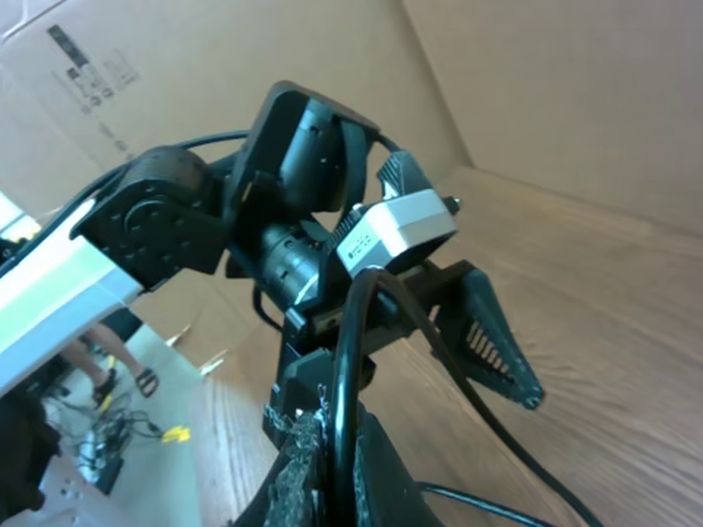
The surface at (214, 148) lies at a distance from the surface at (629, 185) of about 0.700 m.
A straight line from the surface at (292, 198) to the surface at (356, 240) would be 0.087 m long.
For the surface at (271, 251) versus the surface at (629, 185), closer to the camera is the surface at (271, 251).
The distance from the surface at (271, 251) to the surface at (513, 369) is 0.154 m.
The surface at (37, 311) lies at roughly 0.283 m from the camera.
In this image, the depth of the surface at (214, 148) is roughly 0.894 m.
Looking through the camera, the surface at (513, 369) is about 0.259 m away.
